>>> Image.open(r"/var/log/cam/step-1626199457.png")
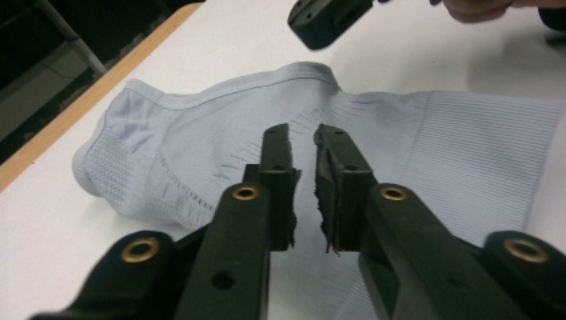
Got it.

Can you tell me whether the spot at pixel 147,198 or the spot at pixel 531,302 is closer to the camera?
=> The spot at pixel 531,302.
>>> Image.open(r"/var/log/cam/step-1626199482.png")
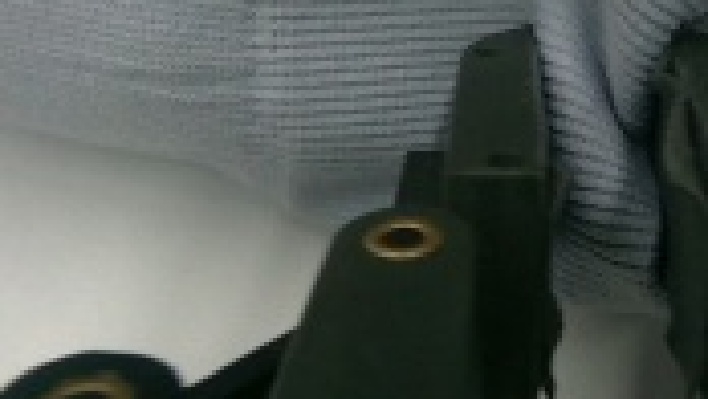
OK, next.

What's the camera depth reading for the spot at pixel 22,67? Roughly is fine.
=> Approx. 11 cm.
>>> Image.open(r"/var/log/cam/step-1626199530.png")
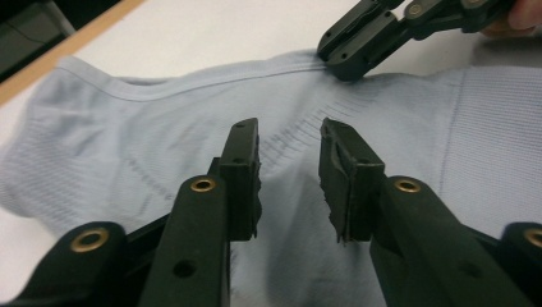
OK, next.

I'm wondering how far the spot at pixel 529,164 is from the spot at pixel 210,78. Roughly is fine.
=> Approx. 16 cm.
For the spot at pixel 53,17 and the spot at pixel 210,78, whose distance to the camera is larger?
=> The spot at pixel 53,17.
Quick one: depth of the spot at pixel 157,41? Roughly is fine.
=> Approx. 30 cm.
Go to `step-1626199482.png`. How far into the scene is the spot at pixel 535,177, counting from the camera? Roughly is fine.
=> Approx. 7 cm.
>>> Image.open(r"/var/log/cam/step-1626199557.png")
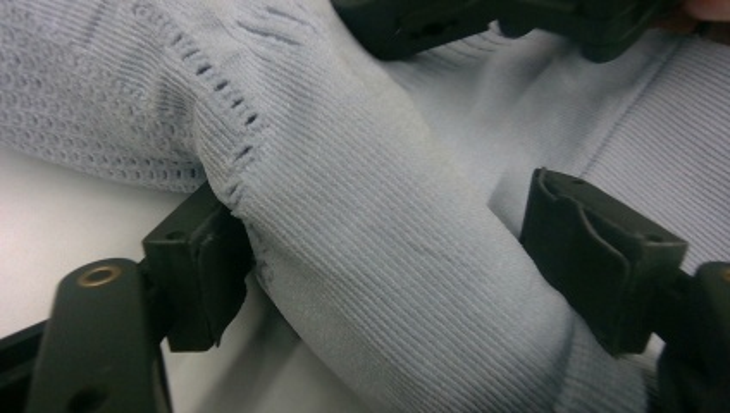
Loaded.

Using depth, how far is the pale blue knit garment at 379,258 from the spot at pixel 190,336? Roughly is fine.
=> Approx. 4 cm.
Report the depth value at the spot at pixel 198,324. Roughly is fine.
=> Approx. 7 cm.
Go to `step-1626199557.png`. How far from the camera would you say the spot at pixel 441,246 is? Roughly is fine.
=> Approx. 7 cm.
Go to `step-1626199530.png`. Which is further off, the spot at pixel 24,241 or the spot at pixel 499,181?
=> The spot at pixel 24,241.
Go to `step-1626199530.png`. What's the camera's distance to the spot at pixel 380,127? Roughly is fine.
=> Approx. 14 cm.
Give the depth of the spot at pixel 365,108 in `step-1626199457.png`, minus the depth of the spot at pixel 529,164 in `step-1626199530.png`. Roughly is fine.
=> 8 cm.
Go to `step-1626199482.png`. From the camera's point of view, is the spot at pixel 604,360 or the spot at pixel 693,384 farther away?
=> The spot at pixel 604,360.
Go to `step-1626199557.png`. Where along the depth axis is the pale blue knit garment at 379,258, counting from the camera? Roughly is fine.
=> Approx. 7 cm.
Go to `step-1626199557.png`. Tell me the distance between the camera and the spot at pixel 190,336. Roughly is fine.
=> Approx. 7 cm.
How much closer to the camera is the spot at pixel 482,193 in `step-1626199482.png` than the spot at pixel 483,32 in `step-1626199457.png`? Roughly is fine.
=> 18 cm.
